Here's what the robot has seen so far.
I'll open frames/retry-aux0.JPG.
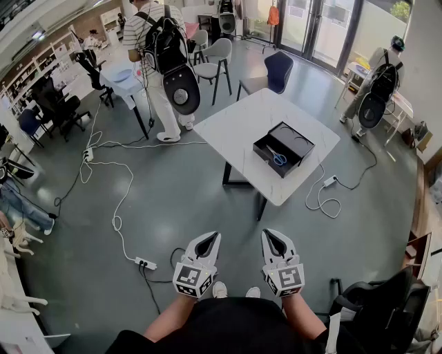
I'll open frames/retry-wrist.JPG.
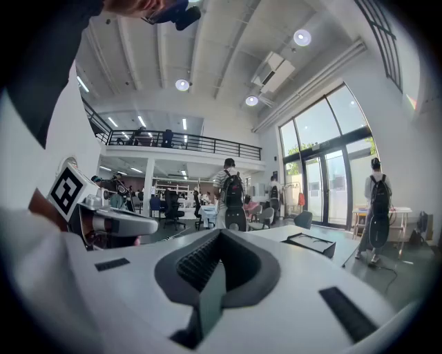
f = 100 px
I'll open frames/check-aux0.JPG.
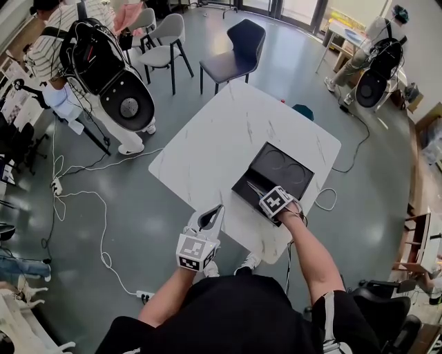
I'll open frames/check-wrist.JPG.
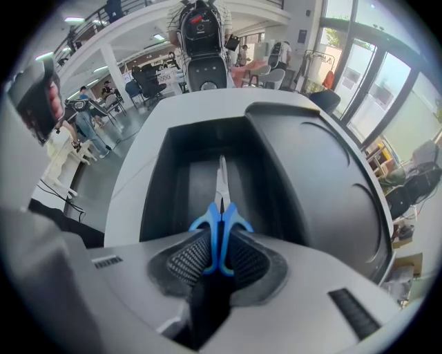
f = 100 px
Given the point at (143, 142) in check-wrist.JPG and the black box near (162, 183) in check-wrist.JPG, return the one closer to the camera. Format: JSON {"estimate": "black box near (162, 183) in check-wrist.JPG"}
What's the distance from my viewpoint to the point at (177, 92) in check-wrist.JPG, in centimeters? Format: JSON {"estimate_cm": 103}
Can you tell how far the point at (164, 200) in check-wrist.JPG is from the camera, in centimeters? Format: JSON {"estimate_cm": 13}
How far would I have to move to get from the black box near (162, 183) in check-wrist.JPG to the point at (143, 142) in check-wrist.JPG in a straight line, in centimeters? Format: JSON {"estimate_cm": 19}
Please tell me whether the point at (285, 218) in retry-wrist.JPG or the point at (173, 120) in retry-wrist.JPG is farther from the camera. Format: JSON {"estimate": "point at (173, 120) in retry-wrist.JPG"}
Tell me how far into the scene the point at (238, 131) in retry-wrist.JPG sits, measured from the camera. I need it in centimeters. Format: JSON {"estimate_cm": 513}
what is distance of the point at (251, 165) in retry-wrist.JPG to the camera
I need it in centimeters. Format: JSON {"estimate_cm": 474}
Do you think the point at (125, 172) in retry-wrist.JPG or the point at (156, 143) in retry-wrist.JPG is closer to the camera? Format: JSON {"estimate": "point at (156, 143) in retry-wrist.JPG"}
